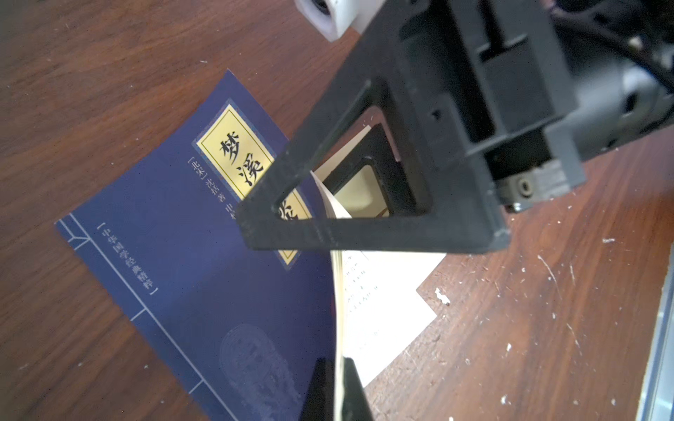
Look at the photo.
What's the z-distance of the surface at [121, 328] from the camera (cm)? 13.2 cm
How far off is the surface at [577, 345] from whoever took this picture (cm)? 19.9 cm
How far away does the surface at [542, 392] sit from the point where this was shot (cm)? 18.1 cm
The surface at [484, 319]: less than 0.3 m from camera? Yes
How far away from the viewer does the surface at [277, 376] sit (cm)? 14.2 cm
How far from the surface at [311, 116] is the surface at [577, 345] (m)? 0.278 m
